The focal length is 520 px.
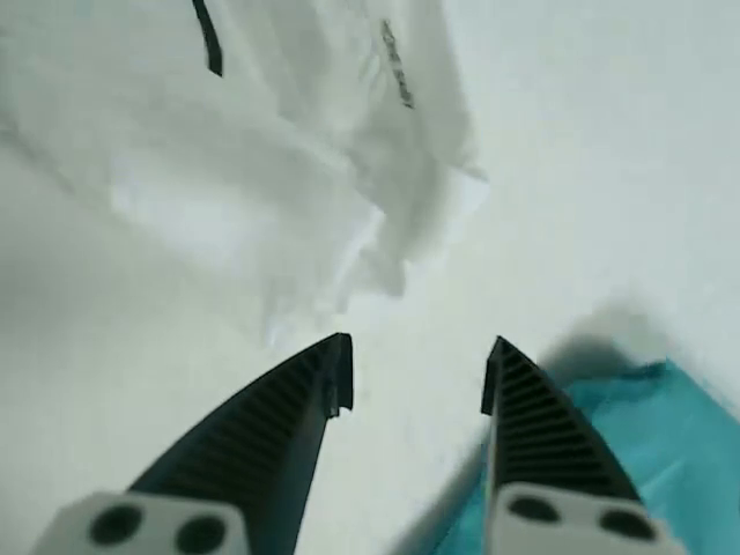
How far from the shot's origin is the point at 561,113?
189 mm

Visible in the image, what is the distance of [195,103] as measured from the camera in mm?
167

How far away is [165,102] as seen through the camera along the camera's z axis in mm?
166

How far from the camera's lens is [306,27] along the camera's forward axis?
6.58 inches

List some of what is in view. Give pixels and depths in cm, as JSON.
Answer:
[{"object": "teal shirt", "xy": [613, 428], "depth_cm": 18.9}, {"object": "white shirt", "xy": [266, 149], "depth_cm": 17.4}]

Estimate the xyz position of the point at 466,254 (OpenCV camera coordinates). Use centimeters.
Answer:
(3.2, -0.9, 19.4)

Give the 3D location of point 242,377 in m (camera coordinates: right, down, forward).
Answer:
(-0.051, 0.036, 0.189)

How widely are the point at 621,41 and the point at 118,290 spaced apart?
19.6cm

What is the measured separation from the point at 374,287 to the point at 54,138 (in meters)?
0.11

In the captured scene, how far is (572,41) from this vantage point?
18.4 centimetres

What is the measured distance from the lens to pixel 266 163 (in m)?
0.17

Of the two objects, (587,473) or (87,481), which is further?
(87,481)

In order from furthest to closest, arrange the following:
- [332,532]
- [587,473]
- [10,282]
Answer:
1. [332,532]
2. [10,282]
3. [587,473]

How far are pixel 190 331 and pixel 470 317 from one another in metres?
0.10

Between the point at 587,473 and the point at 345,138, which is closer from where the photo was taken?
the point at 587,473

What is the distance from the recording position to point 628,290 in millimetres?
209

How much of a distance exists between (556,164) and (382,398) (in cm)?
10.9

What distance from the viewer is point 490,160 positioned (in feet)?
0.62
